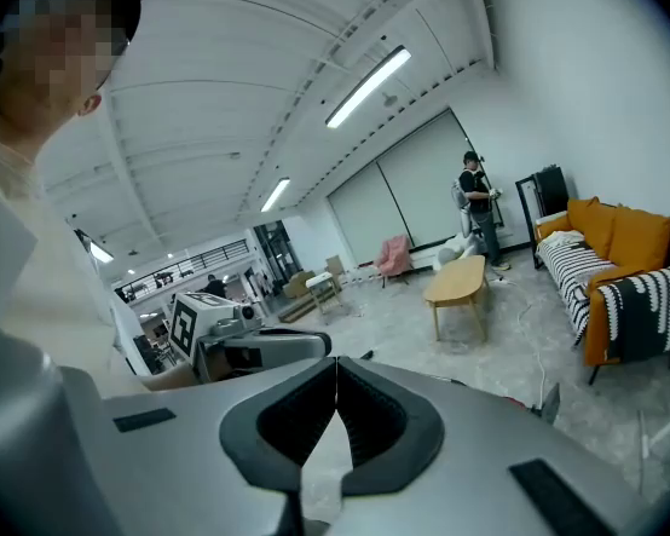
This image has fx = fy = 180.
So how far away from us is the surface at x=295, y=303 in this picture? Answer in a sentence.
Looking through the camera, the surface at x=295, y=303 is about 494cm away.

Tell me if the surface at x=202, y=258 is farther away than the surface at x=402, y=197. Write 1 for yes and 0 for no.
1

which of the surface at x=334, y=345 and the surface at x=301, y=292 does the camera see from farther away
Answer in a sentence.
Looking at the surface at x=334, y=345 and the surface at x=301, y=292, the one further back is the surface at x=301, y=292.

